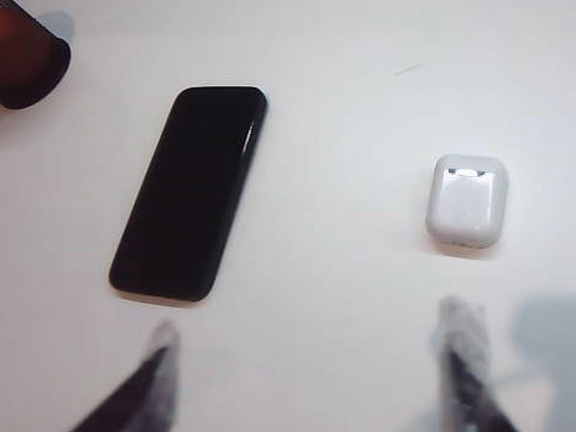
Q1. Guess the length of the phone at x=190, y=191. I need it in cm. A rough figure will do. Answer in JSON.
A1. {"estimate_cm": 17}

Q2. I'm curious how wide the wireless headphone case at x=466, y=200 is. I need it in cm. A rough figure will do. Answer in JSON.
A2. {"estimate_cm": 4}

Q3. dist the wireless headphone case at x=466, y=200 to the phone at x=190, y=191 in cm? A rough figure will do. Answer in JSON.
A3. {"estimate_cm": 20}

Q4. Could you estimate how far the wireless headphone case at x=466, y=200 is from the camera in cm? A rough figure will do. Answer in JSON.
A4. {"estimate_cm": 33}

